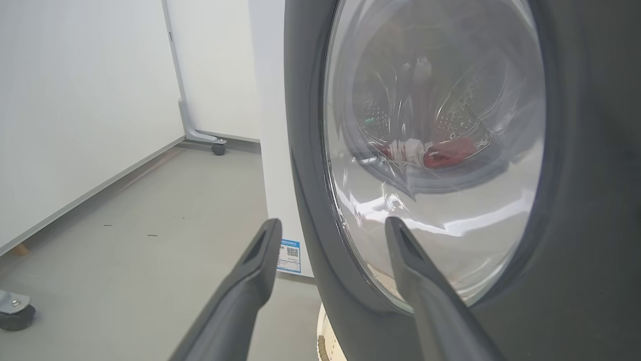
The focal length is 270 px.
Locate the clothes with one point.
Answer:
[431, 151]

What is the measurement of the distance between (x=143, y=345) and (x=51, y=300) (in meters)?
0.171

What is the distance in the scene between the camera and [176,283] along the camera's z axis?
1.602 feet

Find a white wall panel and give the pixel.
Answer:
(64, 124)

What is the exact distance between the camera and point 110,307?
426 millimetres

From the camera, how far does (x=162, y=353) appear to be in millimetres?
394

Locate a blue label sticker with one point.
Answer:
(290, 255)

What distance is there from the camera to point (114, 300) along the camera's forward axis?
43.5 cm

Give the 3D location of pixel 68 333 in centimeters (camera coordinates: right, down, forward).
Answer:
(-38.3, 23.1, 37.9)

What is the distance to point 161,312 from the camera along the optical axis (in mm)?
442

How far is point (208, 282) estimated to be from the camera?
504 mm

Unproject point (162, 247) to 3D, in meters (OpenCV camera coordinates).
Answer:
(-0.324, 0.137, 0.541)

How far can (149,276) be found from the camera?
48.4 cm

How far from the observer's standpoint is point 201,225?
606mm
